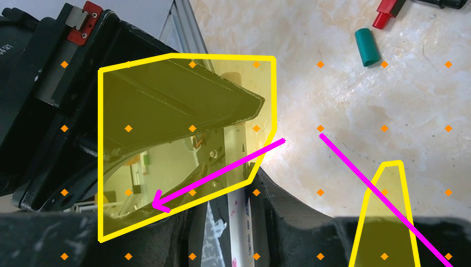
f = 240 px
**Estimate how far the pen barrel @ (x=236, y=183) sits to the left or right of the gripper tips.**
Right 0.4 centimeters

